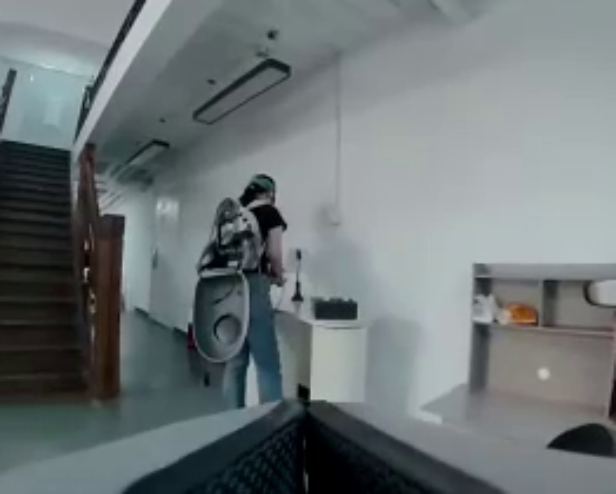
desk (x, y)	(565, 368)
point (393, 95) camera depth (feet)	7
less depth (point (389, 276) vs point (560, 24))	point (560, 24)
